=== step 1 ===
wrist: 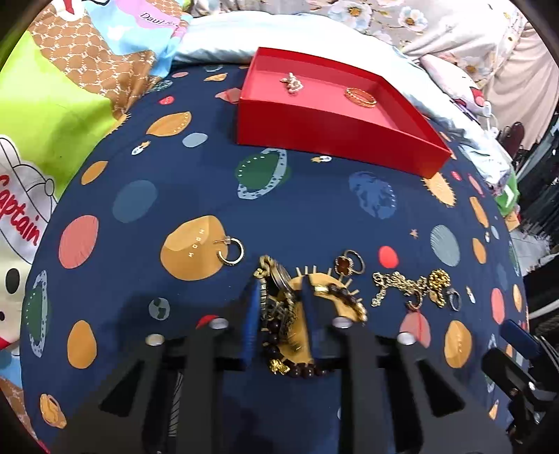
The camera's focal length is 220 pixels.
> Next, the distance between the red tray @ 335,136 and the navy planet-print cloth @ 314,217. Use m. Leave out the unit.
0.082
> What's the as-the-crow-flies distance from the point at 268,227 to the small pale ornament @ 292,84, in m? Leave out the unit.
0.244
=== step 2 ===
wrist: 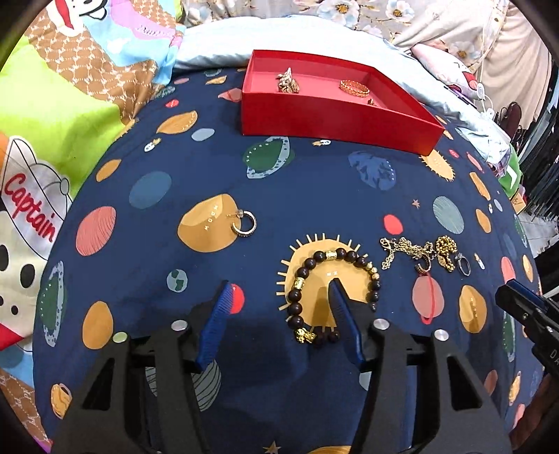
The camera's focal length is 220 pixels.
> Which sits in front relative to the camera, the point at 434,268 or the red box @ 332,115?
point at 434,268
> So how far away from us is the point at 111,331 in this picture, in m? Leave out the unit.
0.095
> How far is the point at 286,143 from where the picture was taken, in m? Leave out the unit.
0.202
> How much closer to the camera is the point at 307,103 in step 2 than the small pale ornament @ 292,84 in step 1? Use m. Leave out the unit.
0.093
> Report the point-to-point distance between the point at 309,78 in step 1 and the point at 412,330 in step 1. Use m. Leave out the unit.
0.402
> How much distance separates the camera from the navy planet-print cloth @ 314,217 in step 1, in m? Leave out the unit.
0.163
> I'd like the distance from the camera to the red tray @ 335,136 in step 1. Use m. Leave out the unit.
0.181
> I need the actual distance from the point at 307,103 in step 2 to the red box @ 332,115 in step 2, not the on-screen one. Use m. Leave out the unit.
0.029
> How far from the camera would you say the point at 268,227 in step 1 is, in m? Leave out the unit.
0.151
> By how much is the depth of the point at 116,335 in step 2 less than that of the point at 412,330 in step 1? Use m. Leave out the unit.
0.068
